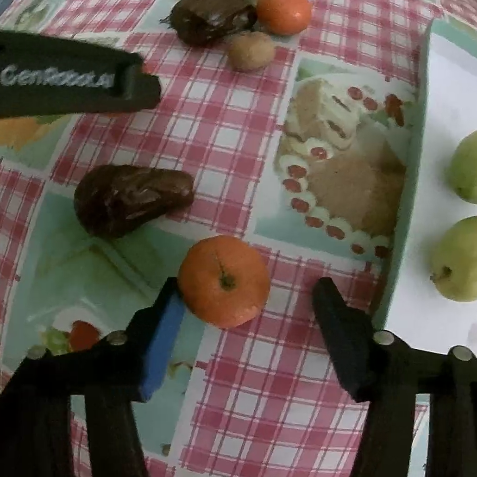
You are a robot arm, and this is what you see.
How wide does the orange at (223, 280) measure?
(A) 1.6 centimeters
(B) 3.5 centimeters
B
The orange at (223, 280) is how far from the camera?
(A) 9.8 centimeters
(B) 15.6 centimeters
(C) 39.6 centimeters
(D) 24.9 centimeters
A
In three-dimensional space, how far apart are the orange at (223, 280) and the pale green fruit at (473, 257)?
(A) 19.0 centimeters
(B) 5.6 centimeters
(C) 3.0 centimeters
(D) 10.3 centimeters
D
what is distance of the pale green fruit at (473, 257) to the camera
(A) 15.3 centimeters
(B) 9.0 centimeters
B
